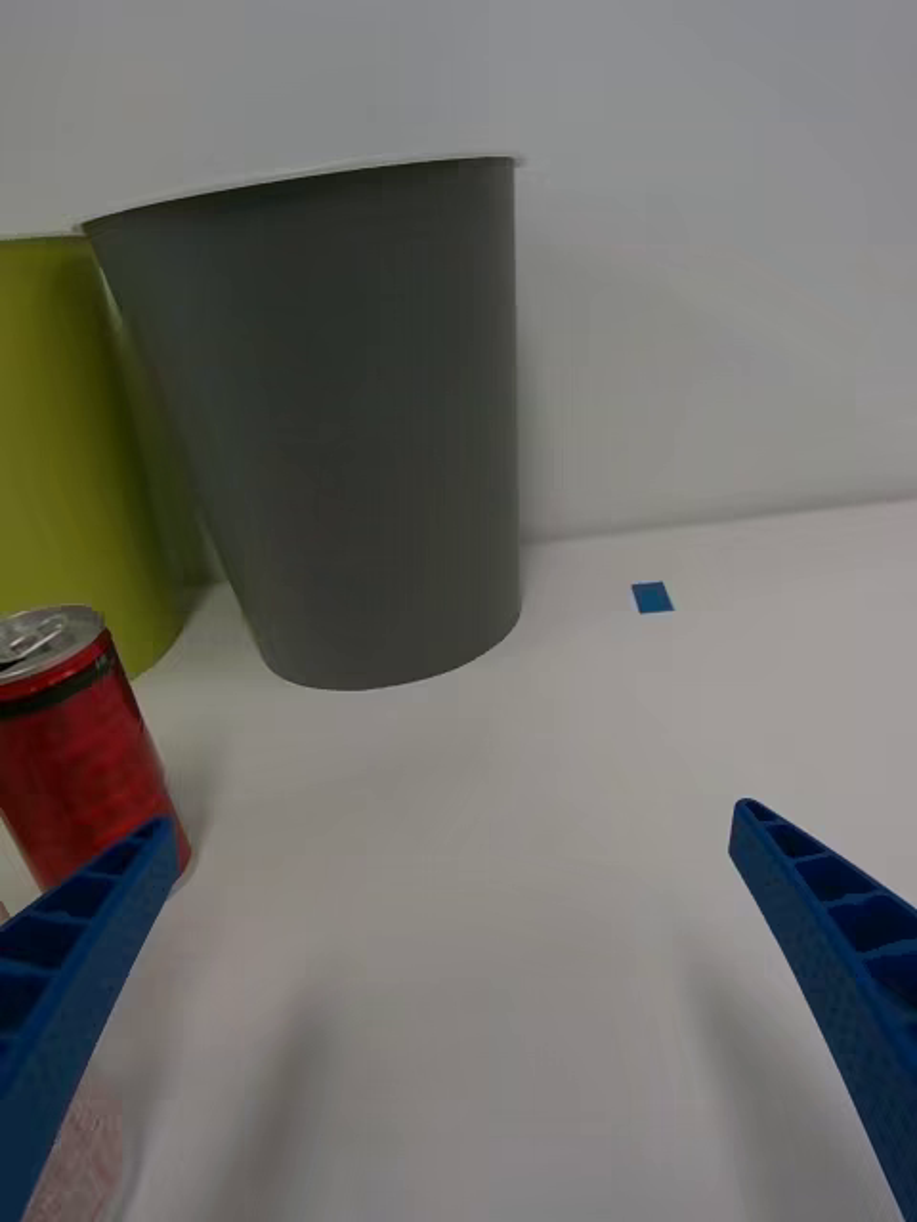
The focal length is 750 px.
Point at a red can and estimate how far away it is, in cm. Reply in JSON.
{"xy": [73, 755], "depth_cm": 23.3}
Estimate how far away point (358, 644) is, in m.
0.370
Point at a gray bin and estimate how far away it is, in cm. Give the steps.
Location: (344, 422)
Edge pixels: (296, 177), (369, 688)
Size in the image = sqrt((369 - 296)**2 + (688 - 177)**2) = 516 px
Actual size ~ 22.6 cm
Depth = focal length * actual size / size in the image = 750 * 22.6 / 516 = 32.8 cm
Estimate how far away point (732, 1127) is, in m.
0.181
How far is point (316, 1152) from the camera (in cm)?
18.8
